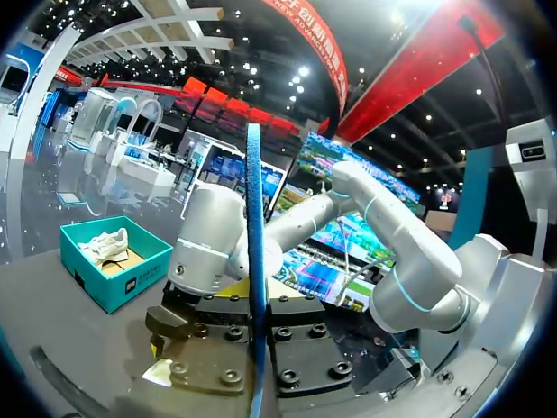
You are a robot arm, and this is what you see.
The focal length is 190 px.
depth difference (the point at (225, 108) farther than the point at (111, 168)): 2.54 m
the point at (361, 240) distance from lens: 2.25 m
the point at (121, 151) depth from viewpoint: 3.83 m
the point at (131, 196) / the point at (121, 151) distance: 2.17 m
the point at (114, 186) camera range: 2.90 m
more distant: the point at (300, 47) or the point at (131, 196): the point at (300, 47)
